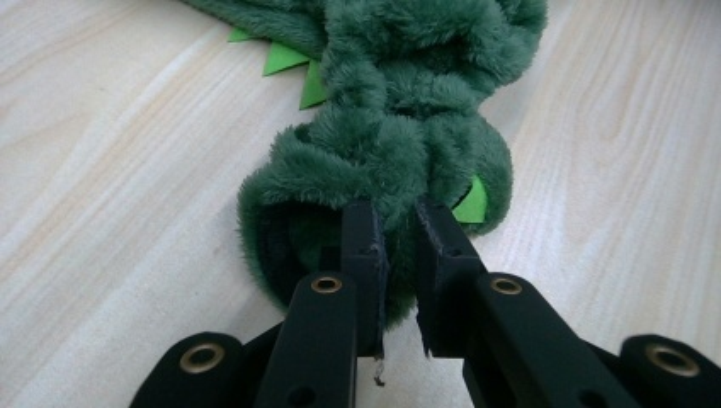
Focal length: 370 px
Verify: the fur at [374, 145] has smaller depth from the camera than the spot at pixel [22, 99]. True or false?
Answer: true
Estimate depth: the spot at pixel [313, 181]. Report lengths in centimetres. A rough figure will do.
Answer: approx. 9 centimetres
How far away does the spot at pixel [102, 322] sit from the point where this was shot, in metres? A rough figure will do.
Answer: approx. 0.10 metres
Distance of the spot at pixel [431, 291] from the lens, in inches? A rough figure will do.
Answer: approx. 3 inches
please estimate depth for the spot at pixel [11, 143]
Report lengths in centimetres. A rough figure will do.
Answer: approx. 12 centimetres
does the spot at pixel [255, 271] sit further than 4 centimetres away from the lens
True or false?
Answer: true
